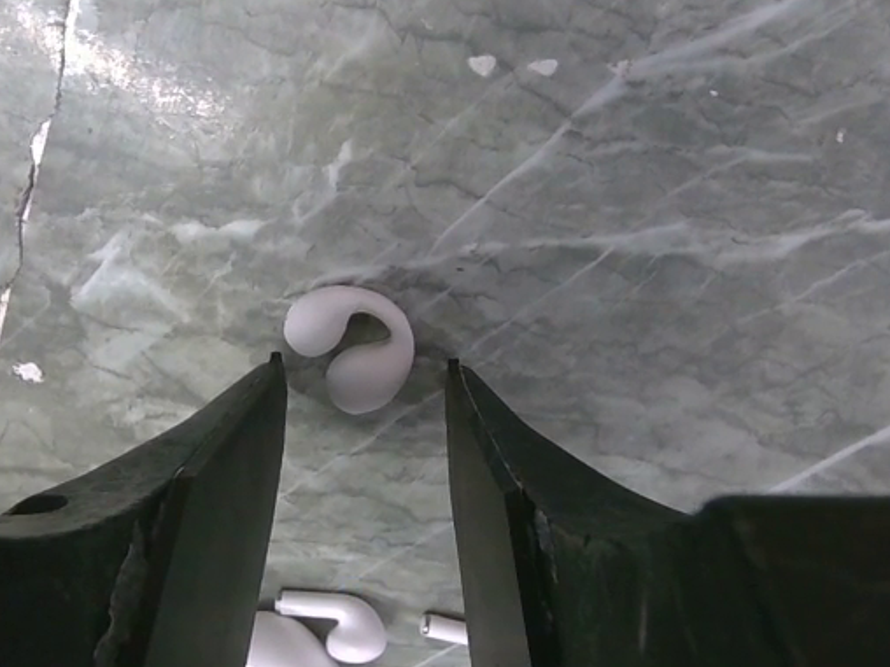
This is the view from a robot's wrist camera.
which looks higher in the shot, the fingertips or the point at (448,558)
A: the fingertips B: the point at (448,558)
A: the fingertips

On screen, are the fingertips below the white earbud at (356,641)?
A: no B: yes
A: no

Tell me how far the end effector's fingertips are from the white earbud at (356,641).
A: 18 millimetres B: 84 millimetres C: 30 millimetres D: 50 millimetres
B: 84 millimetres

